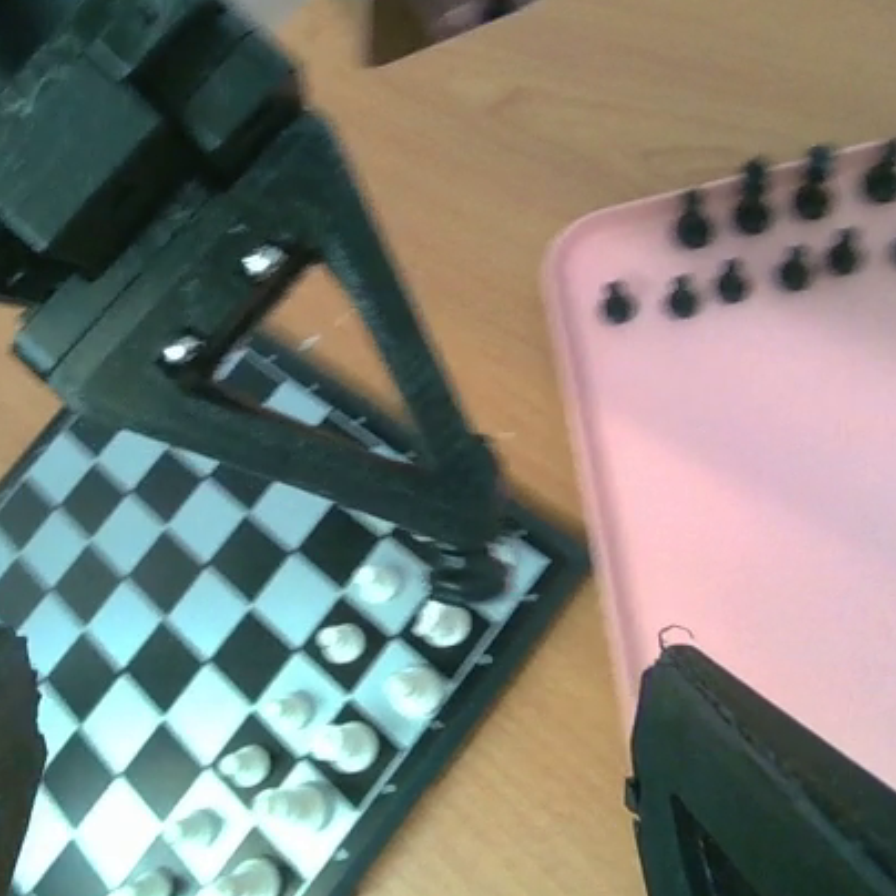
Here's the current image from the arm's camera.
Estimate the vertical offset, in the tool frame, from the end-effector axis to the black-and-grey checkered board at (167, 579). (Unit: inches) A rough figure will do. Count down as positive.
8
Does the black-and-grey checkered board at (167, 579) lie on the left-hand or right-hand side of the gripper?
left
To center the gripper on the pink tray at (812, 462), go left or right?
right
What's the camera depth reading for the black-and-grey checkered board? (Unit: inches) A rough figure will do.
17
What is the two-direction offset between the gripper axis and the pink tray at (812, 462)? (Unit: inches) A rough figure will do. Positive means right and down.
8, 4
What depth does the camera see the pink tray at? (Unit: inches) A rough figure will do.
14
